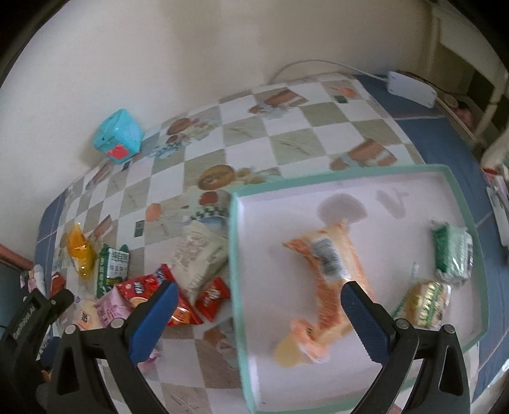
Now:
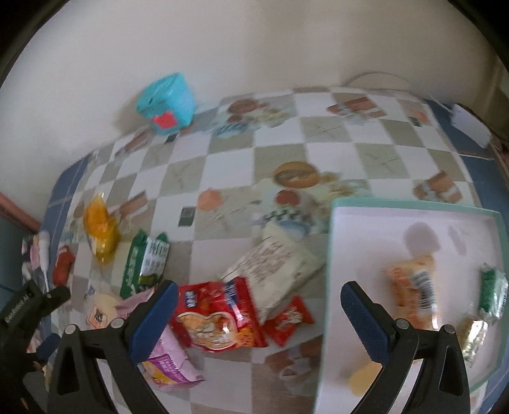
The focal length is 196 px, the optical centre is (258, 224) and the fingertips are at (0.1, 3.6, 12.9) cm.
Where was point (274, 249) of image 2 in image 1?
[194, 241]
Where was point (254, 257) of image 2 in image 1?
[180, 249]
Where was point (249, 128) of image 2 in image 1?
[182, 145]
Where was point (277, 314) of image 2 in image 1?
[202, 293]
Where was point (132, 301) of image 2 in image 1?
[105, 299]
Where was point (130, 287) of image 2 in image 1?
[102, 288]
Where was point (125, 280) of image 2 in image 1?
[98, 283]
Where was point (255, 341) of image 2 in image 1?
[191, 319]
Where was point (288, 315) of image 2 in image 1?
[209, 292]
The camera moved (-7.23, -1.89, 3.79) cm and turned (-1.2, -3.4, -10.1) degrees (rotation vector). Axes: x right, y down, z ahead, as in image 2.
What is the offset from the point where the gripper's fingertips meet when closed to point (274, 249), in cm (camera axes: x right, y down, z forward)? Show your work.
In image 1: (194, 241)
Lens distortion: small
Without the rotation = (194, 241) rotated by (1.2, 3.4, 10.1) degrees = (205, 226)
Disparity in x = 205 - 274 = -69 px
Pixels from centre = 205 - 258 = -53 px
Depth = (focal length * move right - pixels from centre * move ahead) / disparity = (196 * (-7.23) - (-53) * 3.79) / (-69) = (-1417.08 - (-200.87)) / (-69) = -1216.21 / (-69) = 17.6 cm
Right of the camera = (x - centre x) * depth / focal length = (274 - 258) * 17.6 / 196 = 1.4 cm
Down from the camera = (y - centre y) * depth / focal length = (249 - 224) * 17.6 / 196 = 2.2 cm
From the fingertips = (right, down, depth) - fingertips = (1.4, 2.2, 17.6) - (0.1, 3.6, 12.9) = (1.3, -1.4, 4.7) cm
Between the fingers? no
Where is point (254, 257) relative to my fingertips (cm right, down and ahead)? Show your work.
In image 1: (180, 249)
Lens distortion: too large to triangulate
Depth by eye: about 16.8 cm
Right of the camera = (x - centre x) * depth / focal length = (254 - 258) * 16.8 / 196 = -0.3 cm
Down from the camera = (y - centre y) * depth / focal length = (257 - 224) * 16.8 / 196 = 2.8 cm
From the fingertips = (right, down, depth) - fingertips = (-0.3, 2.8, 16.8) - (0.1, 3.6, 12.9) = (-0.4, -0.8, 3.9) cm
Between the fingers? no
